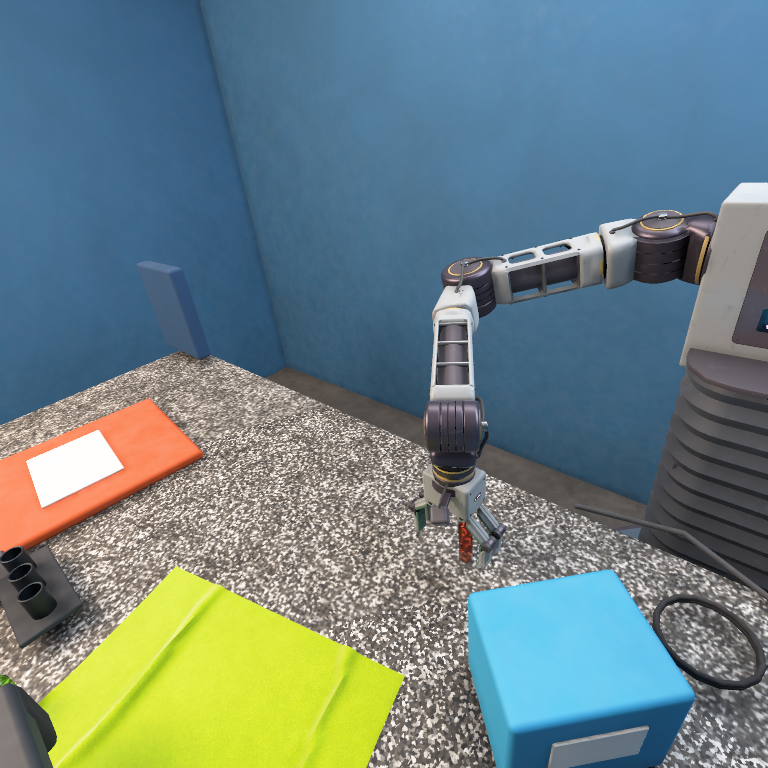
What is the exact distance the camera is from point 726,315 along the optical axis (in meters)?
0.746

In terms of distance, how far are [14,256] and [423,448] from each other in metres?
2.046

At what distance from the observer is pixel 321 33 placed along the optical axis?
1825 millimetres

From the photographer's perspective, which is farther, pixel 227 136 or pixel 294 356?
pixel 294 356

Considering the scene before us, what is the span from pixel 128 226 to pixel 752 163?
2.507 m

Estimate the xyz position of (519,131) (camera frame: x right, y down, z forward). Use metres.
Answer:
(0.460, -0.858, 1.494)

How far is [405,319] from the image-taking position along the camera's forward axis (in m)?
2.236

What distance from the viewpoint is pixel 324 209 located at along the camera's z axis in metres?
2.267

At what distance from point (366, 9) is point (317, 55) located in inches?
12.51

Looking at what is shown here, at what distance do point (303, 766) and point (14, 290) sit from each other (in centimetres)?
226.9

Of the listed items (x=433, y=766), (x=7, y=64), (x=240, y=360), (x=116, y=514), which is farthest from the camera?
(x=240, y=360)

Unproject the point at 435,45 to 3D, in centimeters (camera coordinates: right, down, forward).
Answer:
(18.1, -119.3, 154.9)

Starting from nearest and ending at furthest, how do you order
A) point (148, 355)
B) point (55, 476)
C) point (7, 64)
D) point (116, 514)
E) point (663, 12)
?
point (116, 514) < point (55, 476) < point (663, 12) < point (7, 64) < point (148, 355)

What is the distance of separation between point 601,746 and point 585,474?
5.347 feet

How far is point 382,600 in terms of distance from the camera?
0.719 meters

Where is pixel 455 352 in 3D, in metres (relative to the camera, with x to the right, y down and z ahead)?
(0.116, -0.051, 0.714)

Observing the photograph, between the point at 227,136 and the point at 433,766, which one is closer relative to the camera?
the point at 433,766

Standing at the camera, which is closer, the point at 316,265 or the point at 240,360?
the point at 316,265

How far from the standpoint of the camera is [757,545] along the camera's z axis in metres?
0.780

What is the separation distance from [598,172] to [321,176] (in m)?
1.312

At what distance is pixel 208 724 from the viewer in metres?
0.590

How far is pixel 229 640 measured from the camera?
2.253 ft

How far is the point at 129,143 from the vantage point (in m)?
2.130
